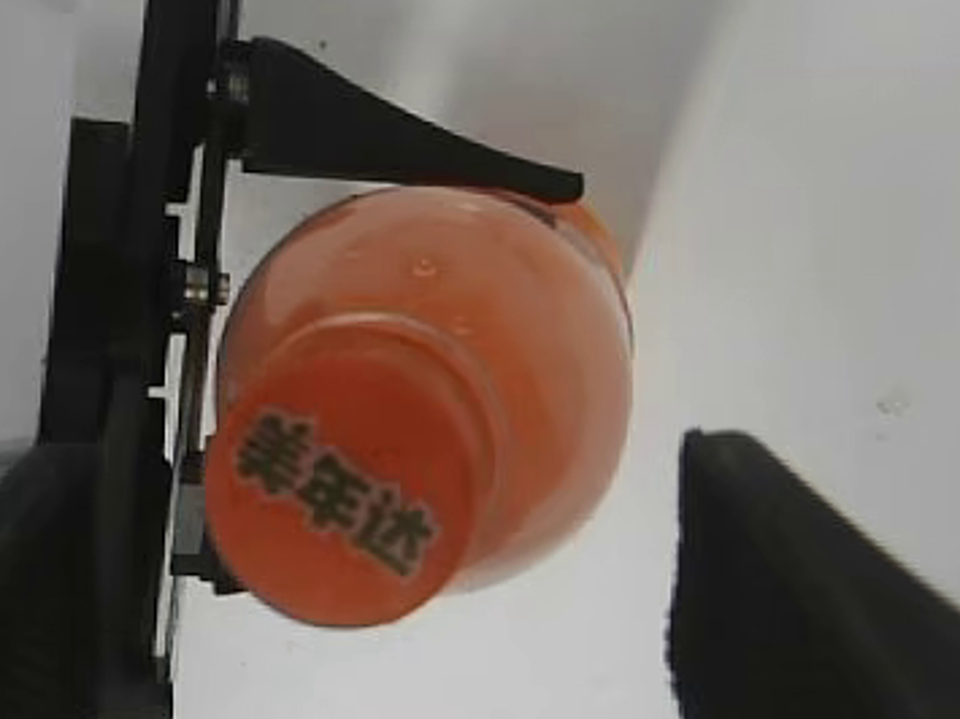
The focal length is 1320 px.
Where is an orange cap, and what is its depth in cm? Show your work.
Position in the image: (350, 458)
Opposite edges: (347, 328), (347, 625)
Size in the image = 625 - 328 = 297 px
Physical size ≈ 3.2 cm
Depth = focal length × physical size / size in the image = 1320 × 3.2 / 297 = 14.2 cm
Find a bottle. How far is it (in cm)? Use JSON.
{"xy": [420, 390], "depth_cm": 14.4}
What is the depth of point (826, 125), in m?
0.37
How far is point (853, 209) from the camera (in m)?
0.37
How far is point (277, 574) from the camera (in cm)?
14.3
